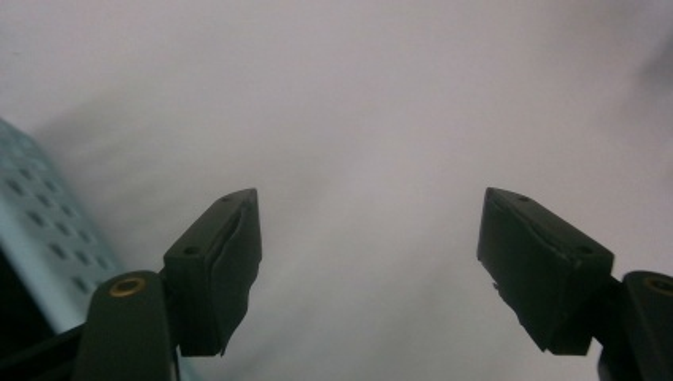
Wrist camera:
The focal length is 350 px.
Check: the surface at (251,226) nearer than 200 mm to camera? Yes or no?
Yes.
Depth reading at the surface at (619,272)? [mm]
211 mm.
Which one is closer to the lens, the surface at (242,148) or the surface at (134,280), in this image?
The surface at (134,280).
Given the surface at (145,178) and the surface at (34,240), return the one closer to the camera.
The surface at (34,240).
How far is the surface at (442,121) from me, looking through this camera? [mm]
226 mm.
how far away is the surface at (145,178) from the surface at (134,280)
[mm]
140 mm.
